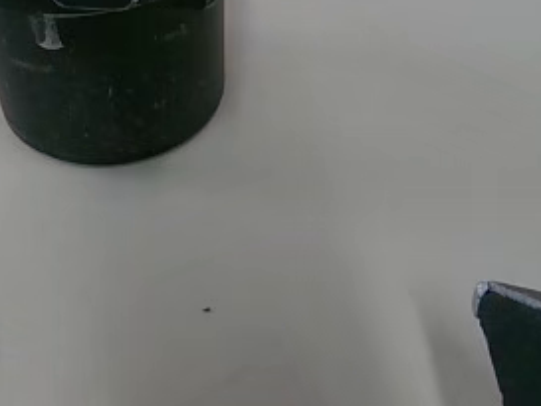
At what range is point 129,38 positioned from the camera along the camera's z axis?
12.5 centimetres

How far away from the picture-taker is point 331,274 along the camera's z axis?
0.133 m

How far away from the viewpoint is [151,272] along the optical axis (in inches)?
5.18

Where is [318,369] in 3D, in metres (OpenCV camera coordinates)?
(0.007, 0.026, 0.121)

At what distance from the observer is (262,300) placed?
0.129 meters

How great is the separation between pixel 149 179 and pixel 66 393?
0.046 m

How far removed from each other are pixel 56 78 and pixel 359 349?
0.217ft

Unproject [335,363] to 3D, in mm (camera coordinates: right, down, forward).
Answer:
(10, 25, 122)

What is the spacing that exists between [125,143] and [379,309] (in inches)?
2.12

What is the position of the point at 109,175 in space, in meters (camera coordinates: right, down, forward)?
(-0.030, -0.005, 0.147)

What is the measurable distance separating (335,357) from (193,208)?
1.50 inches

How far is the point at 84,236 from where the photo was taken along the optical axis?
0.137 metres

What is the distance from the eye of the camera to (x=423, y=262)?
135 millimetres

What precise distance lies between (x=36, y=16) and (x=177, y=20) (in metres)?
0.024

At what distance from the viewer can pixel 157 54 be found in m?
0.131

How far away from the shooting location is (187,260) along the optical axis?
0.438ft

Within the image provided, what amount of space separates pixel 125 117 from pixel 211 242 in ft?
0.088

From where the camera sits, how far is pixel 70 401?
0.377 feet
